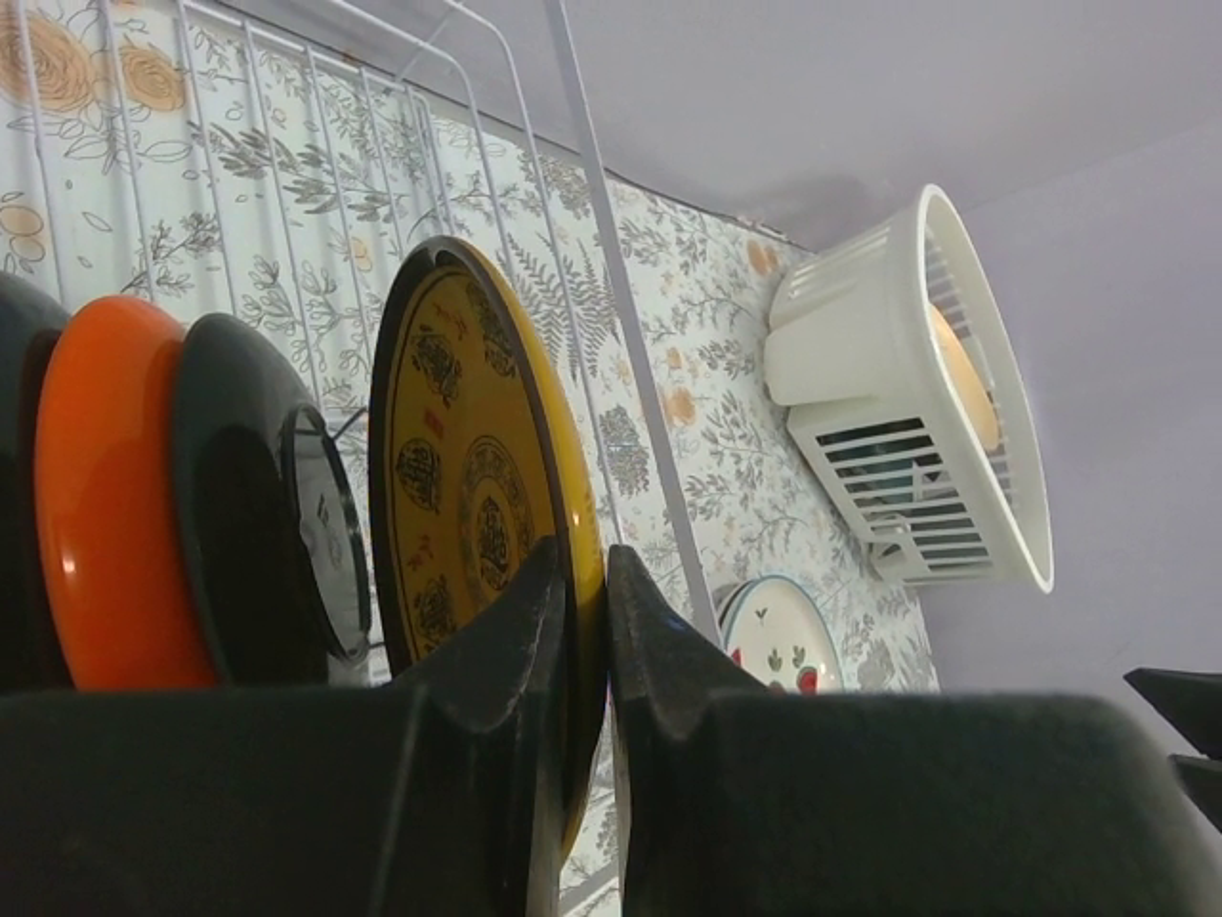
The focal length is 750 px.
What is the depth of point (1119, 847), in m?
0.03
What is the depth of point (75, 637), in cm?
14.8
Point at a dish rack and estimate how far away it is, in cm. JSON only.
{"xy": [944, 505], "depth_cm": 68.6}
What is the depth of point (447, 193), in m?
0.42
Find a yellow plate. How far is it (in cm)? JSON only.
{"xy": [478, 463], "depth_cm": 18.5}
